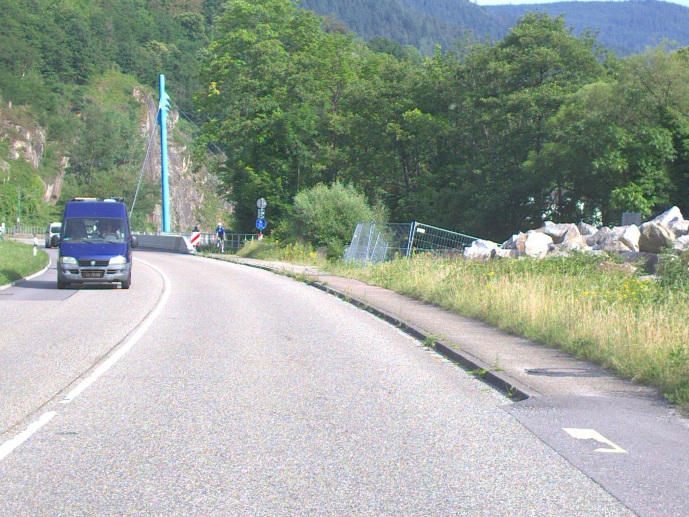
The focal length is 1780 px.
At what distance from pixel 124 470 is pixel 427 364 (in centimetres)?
992

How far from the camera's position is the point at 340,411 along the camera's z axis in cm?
1576

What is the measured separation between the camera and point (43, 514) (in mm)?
9967

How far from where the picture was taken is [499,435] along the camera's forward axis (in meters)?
14.0

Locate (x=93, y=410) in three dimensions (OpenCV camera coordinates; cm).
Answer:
(-222, 134, 1581)

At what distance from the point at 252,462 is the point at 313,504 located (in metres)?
2.10

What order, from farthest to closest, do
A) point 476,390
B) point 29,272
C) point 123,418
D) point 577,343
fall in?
point 29,272, point 577,343, point 476,390, point 123,418

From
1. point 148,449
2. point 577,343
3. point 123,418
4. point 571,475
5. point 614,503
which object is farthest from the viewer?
point 577,343

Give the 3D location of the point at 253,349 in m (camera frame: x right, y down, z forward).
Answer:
(-1.23, 1.22, 23.97)

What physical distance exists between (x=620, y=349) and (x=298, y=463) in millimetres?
8632

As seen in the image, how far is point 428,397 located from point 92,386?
3.50 metres

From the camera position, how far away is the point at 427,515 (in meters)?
9.92

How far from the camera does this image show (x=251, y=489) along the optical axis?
430 inches

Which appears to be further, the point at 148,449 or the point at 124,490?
the point at 148,449

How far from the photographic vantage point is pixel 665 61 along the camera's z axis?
243 feet

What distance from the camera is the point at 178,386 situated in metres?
18.3

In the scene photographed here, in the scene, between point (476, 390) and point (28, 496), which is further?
point (476, 390)

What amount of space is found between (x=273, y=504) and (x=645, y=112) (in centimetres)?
6534

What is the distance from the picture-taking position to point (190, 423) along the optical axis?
14.8 metres

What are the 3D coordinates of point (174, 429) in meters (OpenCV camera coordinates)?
(-1.37, 1.36, 14.28)

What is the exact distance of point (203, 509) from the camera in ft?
32.9

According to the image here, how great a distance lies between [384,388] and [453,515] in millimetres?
8275

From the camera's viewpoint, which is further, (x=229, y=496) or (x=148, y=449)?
(x=148, y=449)
